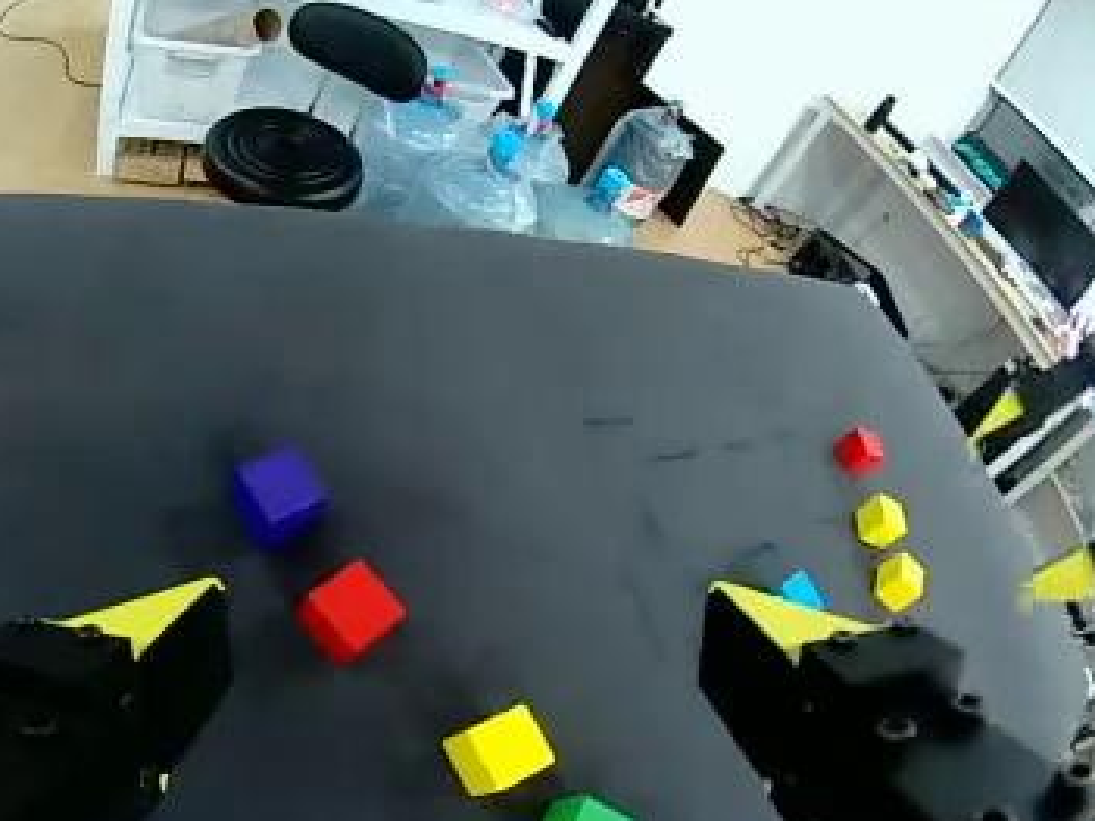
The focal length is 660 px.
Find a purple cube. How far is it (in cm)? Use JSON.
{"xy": [279, 491], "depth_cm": 27.0}
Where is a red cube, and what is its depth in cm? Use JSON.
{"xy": [354, 610], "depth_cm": 24.8}
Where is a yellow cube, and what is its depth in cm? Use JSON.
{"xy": [500, 750], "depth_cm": 22.8}
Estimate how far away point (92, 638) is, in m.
0.07
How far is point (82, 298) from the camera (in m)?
0.32
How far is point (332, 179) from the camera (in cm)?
115.4
